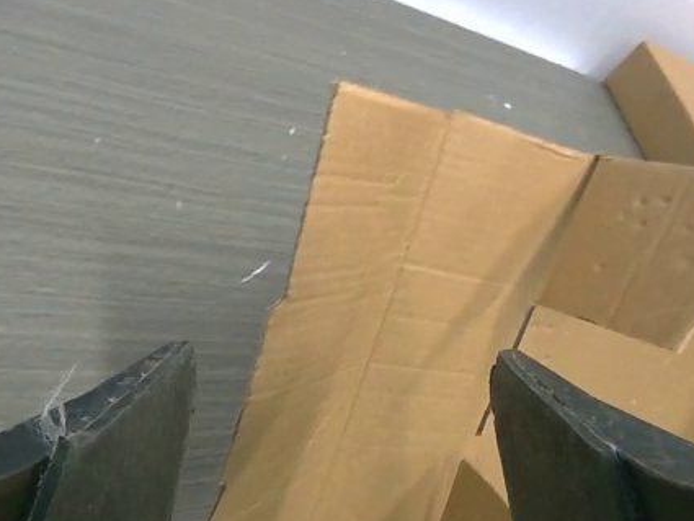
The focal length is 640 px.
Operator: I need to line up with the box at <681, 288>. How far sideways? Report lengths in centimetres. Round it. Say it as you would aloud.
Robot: ten centimetres to the right
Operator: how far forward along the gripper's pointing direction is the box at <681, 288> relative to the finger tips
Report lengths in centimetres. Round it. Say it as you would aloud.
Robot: four centimetres
